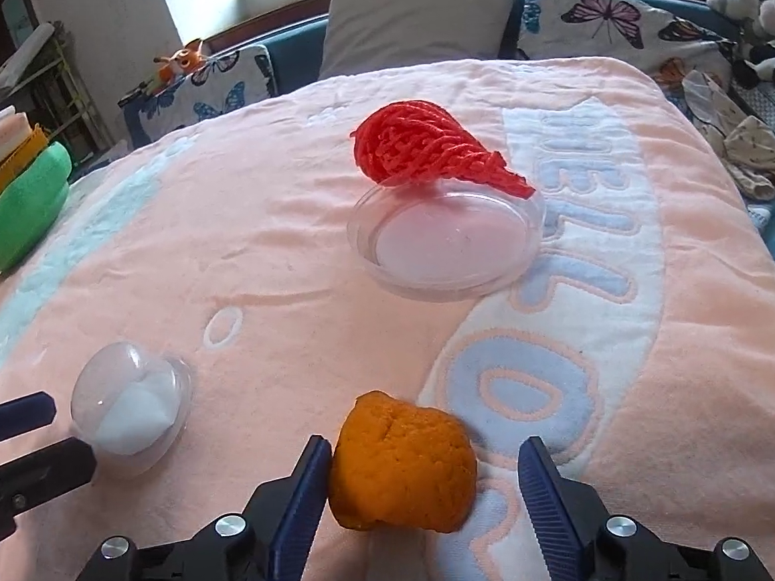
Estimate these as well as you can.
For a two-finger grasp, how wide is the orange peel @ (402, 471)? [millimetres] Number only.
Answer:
44
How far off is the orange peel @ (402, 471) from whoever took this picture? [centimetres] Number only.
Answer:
10.8
